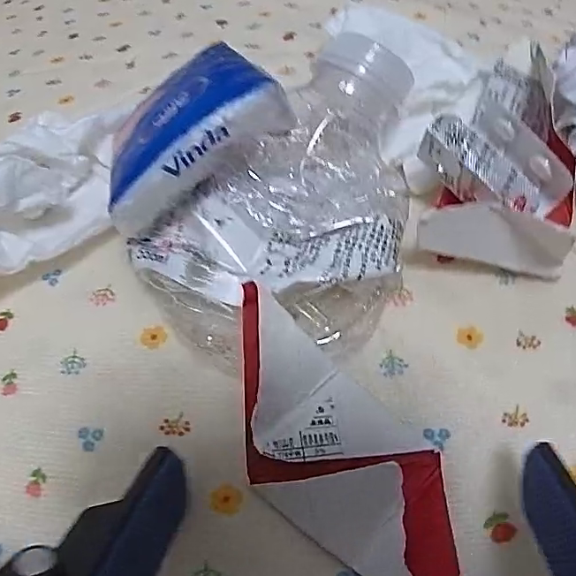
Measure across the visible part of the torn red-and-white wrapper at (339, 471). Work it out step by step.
True size ≈ 3.6 cm
Edges: (293, 522), (392, 415)
Size in the image = √((392 − 293)² + (522 − 415)²) = 146 px
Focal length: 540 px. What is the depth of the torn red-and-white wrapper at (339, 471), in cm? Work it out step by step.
Distance from the camera = focal length × true size / size in the image = 540 × 3.6 / 146 = 13.3 cm
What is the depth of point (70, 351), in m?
0.139
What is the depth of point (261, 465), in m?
0.123
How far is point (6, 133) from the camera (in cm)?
19.7
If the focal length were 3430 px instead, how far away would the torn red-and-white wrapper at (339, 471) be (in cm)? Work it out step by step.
Distance from the camera = focal length × true size / size in the image = 3430 × 3.6 / 146 = 84.6 cm
